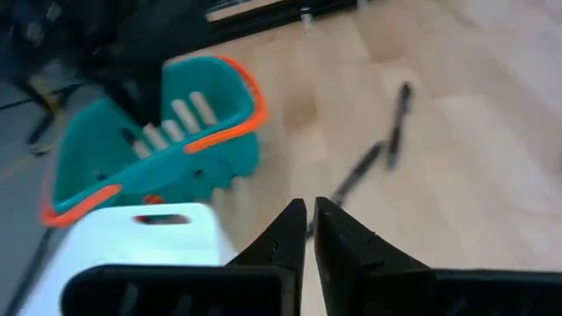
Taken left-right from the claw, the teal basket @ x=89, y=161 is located 24.2 cm left.
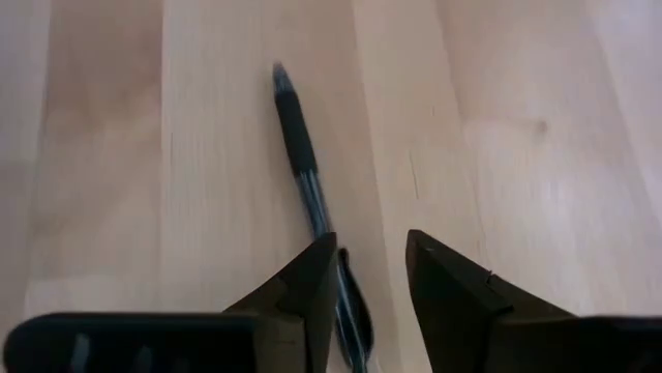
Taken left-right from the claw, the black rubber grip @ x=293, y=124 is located 2.8 cm left.
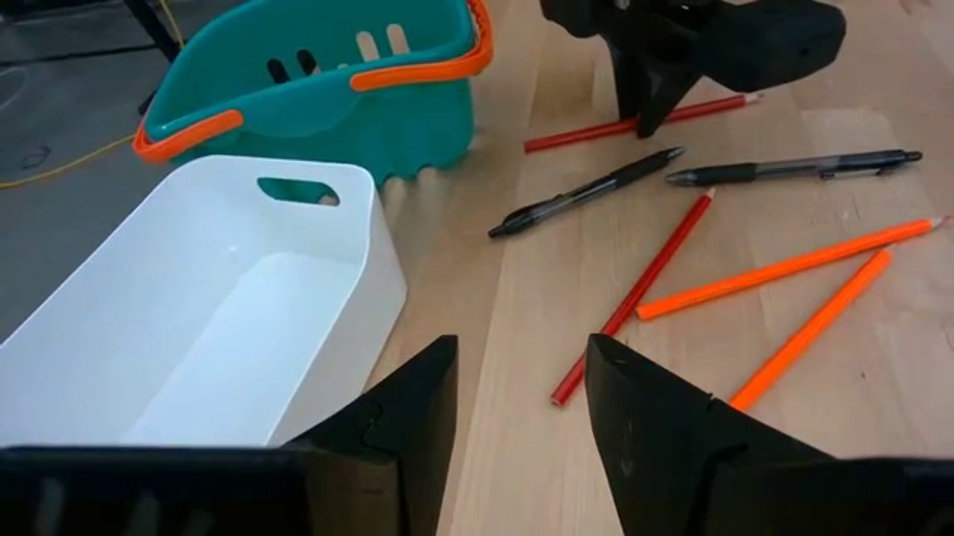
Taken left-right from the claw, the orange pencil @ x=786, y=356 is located 13.4 cm right.
